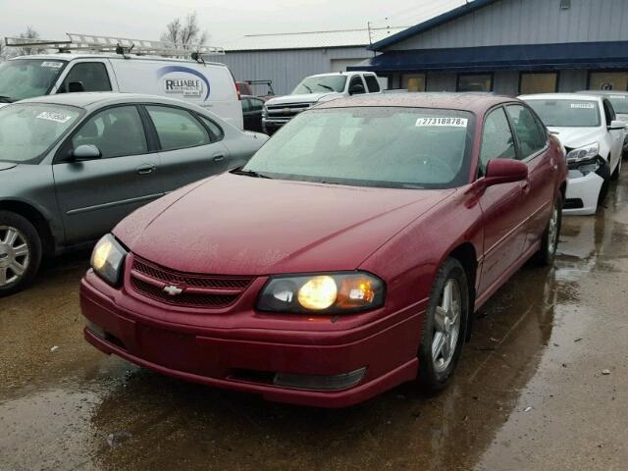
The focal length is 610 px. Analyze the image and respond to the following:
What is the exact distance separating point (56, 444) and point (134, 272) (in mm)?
861

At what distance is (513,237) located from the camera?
419 centimetres

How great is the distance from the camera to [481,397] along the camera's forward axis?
3268 mm

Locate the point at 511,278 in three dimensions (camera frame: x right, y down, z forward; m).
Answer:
(1.73, 0.37, 5.38)

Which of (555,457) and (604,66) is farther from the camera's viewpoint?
(604,66)

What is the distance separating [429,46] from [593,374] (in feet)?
71.8

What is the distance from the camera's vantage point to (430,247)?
2941mm

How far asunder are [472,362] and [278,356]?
1.62 metres

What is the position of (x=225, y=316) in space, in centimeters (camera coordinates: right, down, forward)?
(-38, 34, 261)

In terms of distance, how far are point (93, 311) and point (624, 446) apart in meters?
2.61

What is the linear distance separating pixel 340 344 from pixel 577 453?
1.23 m

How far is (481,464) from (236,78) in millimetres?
37220

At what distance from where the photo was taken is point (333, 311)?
2559 millimetres

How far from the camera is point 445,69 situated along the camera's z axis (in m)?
22.1

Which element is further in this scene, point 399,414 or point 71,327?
point 71,327

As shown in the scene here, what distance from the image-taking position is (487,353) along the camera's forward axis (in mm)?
3830

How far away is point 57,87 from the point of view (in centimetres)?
864

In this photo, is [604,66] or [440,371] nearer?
[440,371]

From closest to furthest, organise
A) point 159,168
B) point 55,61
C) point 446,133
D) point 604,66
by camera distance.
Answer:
point 446,133 < point 159,168 < point 55,61 < point 604,66

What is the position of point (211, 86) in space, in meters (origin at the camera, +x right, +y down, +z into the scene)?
(-1.82, -2.63, 10.86)

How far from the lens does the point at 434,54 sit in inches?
904

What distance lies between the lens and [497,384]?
3.43 m

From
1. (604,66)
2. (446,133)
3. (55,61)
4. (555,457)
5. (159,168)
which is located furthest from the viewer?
(604,66)
